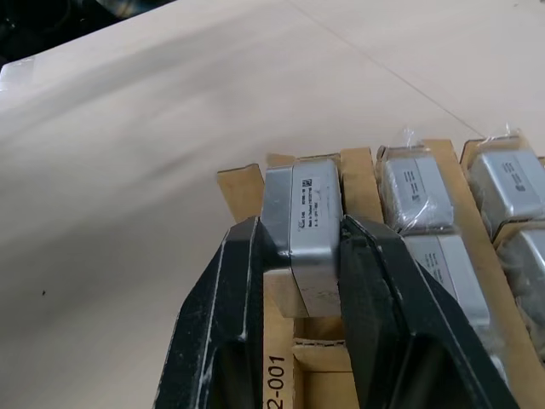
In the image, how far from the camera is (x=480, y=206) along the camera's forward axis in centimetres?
15.8

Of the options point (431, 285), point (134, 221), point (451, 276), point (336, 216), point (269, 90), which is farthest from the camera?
point (269, 90)

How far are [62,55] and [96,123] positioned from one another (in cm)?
22.4

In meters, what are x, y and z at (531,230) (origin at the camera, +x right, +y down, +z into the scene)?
(0.106, 0.011, 0.135)

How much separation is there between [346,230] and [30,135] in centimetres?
37.9

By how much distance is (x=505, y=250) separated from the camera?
0.140m

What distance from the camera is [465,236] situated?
0.150 m

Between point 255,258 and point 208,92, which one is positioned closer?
point 255,258

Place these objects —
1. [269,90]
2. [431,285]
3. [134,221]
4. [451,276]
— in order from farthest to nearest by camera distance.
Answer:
[269,90]
[134,221]
[451,276]
[431,285]

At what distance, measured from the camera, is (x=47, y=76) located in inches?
17.17

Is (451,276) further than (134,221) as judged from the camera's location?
No

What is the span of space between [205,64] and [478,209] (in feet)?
1.011

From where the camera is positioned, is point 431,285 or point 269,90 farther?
point 269,90

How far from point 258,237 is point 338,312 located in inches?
1.66

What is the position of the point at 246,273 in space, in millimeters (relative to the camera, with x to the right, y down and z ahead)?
(-5, 14, 69)

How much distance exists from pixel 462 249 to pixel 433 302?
0.085 meters

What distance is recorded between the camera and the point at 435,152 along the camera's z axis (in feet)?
0.590

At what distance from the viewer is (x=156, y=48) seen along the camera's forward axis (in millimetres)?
421

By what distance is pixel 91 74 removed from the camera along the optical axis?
1.351ft

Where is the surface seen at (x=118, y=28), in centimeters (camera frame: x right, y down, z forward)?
(-22.1, -25.8, 49.2)

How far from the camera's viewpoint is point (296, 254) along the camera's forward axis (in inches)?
3.40

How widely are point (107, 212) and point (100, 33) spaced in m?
0.379

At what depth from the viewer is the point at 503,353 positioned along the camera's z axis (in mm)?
119
